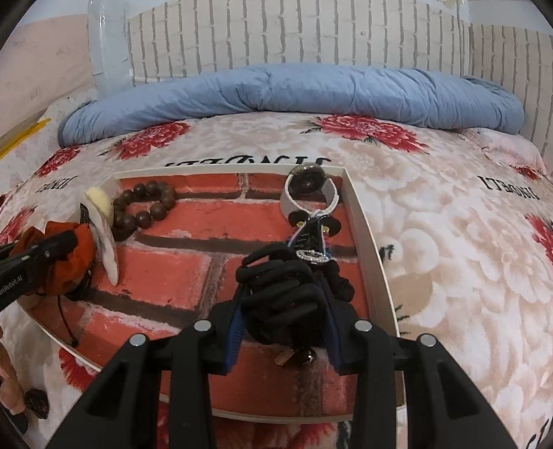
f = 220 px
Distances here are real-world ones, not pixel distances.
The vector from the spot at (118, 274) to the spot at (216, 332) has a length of 0.145 m.
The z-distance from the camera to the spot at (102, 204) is 0.181 m.
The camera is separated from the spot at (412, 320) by 0.134 m.
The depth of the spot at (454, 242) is 0.180 m.
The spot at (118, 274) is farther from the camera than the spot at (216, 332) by 0.084 m.
